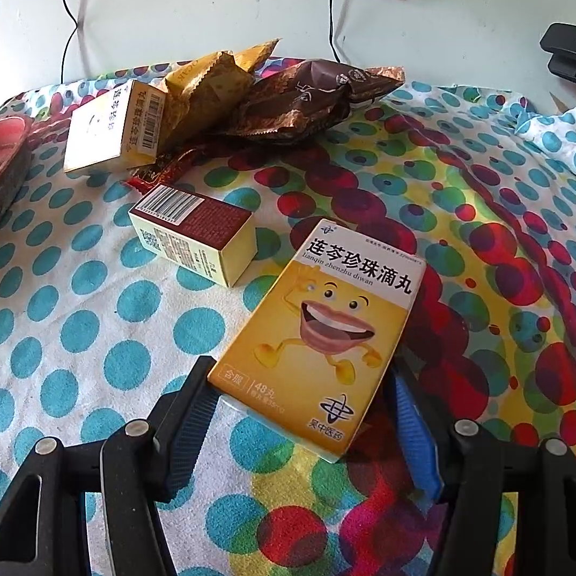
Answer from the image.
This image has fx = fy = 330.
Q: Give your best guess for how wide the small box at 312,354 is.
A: approx. 5.0 cm
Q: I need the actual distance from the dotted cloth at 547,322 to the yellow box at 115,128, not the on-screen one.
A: approx. 27.5 cm
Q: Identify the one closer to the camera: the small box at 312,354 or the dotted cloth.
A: the small box
